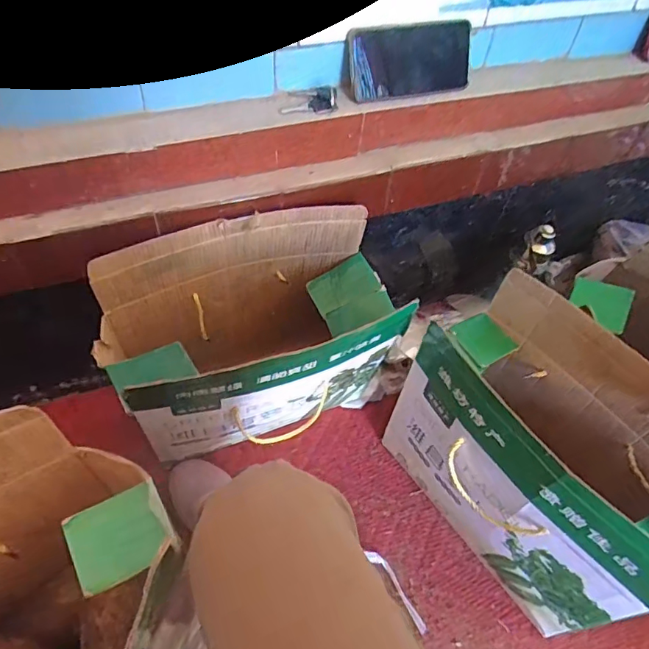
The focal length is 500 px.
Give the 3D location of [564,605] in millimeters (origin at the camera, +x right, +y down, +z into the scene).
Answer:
(288, 339, 600)

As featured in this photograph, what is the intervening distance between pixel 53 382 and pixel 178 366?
28.4 cm

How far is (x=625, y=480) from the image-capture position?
24.04 inches

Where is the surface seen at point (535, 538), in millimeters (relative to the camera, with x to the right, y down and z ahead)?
(240, 244, 568)

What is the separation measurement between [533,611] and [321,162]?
64.6 cm

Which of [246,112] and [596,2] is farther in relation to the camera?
[596,2]

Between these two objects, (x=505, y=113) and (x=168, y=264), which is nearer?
(x=168, y=264)

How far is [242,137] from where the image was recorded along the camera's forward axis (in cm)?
54.8

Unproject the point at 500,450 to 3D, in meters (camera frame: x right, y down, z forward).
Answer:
(0.192, 0.137, 0.543)

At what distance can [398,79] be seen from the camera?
0.573m

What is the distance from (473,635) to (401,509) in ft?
0.610

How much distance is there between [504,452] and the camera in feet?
1.771

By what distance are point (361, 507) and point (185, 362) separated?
368 mm

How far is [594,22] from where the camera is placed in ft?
2.126

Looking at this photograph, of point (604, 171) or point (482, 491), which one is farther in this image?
point (604, 171)

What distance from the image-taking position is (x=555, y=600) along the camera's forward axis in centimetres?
60.9

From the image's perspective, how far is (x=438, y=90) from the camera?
0.609 metres

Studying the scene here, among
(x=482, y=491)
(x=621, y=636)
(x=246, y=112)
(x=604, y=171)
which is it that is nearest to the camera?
(x=246, y=112)

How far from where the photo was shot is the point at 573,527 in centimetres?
50.3

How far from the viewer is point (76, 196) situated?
1.726 ft

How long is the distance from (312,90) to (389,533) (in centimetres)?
62.3

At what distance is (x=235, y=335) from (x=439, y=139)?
41.0 cm

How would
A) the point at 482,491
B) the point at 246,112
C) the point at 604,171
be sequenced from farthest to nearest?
the point at 604,171
the point at 482,491
the point at 246,112
